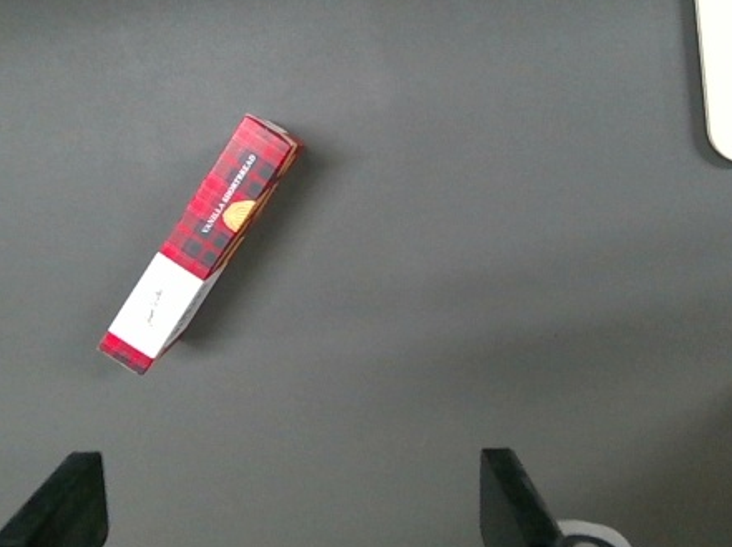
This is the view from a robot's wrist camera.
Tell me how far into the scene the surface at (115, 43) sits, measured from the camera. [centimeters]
52.1 centimeters.

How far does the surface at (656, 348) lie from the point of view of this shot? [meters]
0.586 meters.

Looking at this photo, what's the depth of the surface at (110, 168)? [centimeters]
54.1 centimeters.

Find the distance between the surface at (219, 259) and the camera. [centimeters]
48.1 centimeters.

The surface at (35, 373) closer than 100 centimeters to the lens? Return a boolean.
True

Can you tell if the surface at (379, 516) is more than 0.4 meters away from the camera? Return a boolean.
True

